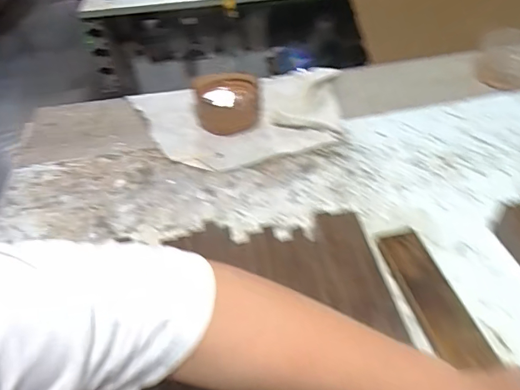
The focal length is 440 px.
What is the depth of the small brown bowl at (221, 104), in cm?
70.4
